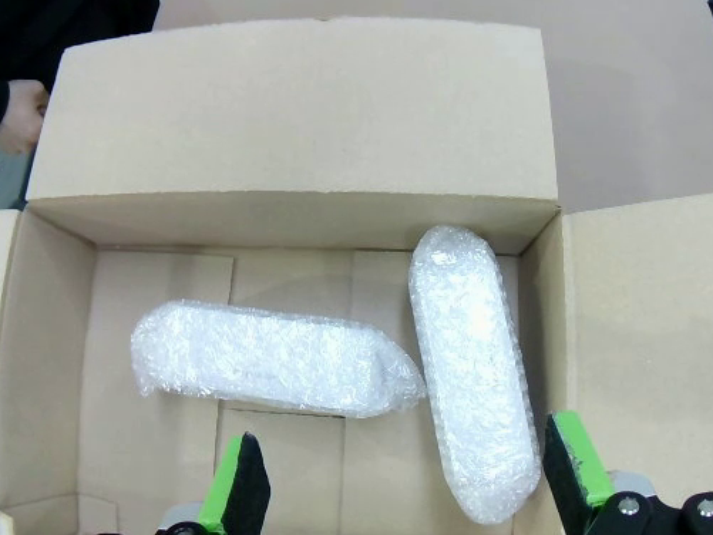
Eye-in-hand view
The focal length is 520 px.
Query: From where this photo was taken, how far away is the surface at (289, 300) (cm)? Round it. Format: JSON
Result: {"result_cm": 38}
Query: how far is the surface at (289, 300) from the surface at (316, 373) in real life
(in cm) Round it. Format: JSON
Result: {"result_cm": 10}
Query: From the surface at (32, 502), how far is the surface at (160, 34) (cm)? Round it. Format: JSON
Result: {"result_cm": 34}
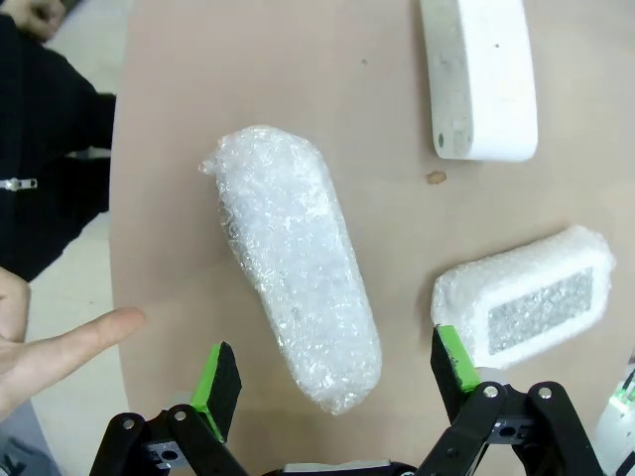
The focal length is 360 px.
Query: From where this photo was taken, how far away is the surface at (60, 462) (cm)? Round it. Format: JSON
Result: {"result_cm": 136}
Query: how far is the surface at (60, 462) from the surface at (471, 140) in real life
(in cm) Round it. Format: JSON
Result: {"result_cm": 233}
Query: From the surface at (531, 110), how far is the surface at (176, 137) (cm)? Round it. Format: JSON
Result: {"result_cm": 23}
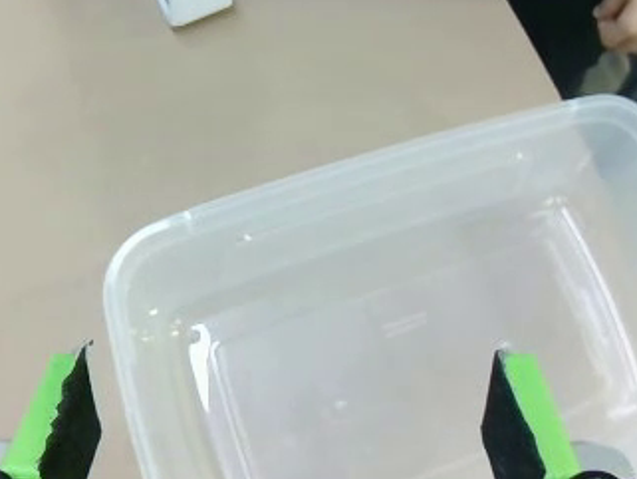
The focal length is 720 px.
Query: From where this photo was taken, how far away is the surface at (294, 8) (cm)? Round it. Format: JSON
Result: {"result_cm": 52}
Query: how far is the surface at (294, 8) from the surface at (564, 227) in real life
(in cm) Round it. Format: JSON
Result: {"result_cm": 25}
Query: From the surface at (235, 32), how far is the surface at (489, 58) (cm)? Round it. Format: JSON
Result: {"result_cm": 19}
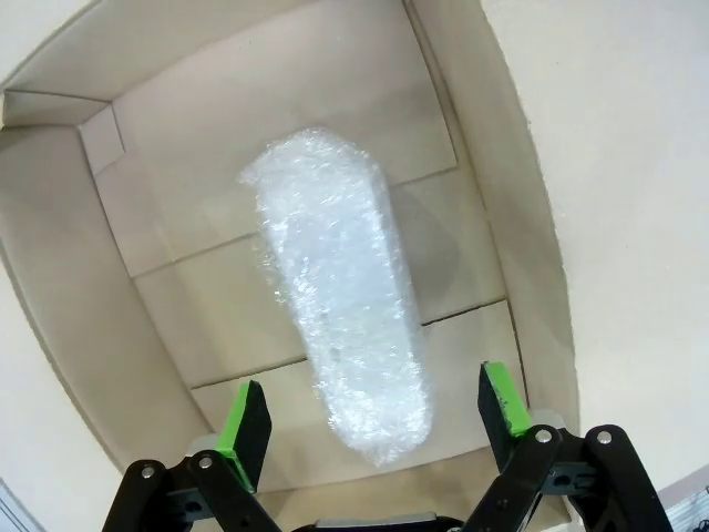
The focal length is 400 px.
Query: From where this photo was taken, how far away is the surface at (382, 444) (cm)? Round it. Format: JSON
Result: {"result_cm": 20}
Query: how far is the surface at (337, 246) from the surface at (606, 192) in real life
(in cm) Round it. Format: JSON
Result: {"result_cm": 11}
Query: From the surface at (382, 444), how far is the surface at (252, 69) (cm)? Round it. Format: JSON
Result: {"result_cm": 23}
